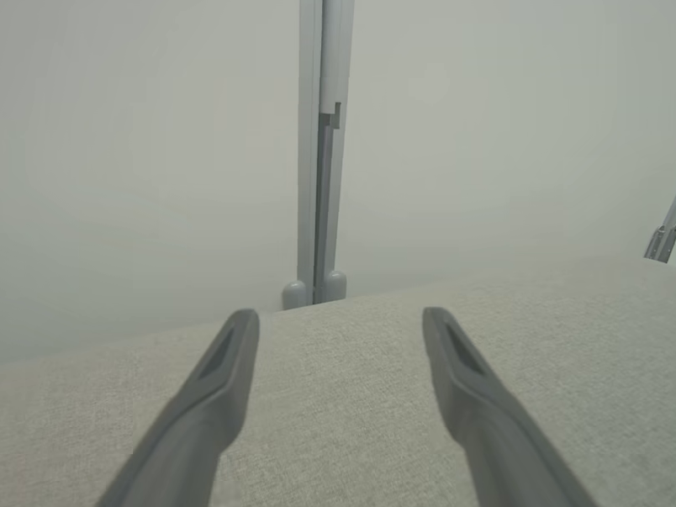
**Not the pixel distance, the real one: how far is pixel (x=581, y=396) from pixel (x=382, y=125)?
(a) 995 millimeters (b) 478 millimeters (c) 229 millimeters**
b

**Not the pixel distance, the real one: how far is pixel (x=646, y=487) from pixel (x=506, y=133)?
(a) 643 millimeters (b) 924 millimeters**
a

**Not the pixel distance, the real one: how far is pixel (x=55, y=68) from pixel (x=594, y=407)?
(a) 560 millimeters (b) 958 millimeters (c) 328 millimeters**
a

**which one closer to camera, pixel (x=55, y=68) or pixel (x=646, y=487)?
(a) pixel (x=55, y=68) (b) pixel (x=646, y=487)**
b

**Give me the range from the camera to pixel (x=581, y=396).
(a) 253 millimeters (b) 1142 millimeters (c) 537 millimeters**
a

**How much further away from here is pixel (x=93, y=267) than pixel (x=594, y=407)?
(a) 571 millimeters (b) 274 millimeters**
b

**checking depth order, pixel (x=506, y=133) or pixel (x=382, y=125) nearer the camera?
(a) pixel (x=382, y=125) (b) pixel (x=506, y=133)**
a

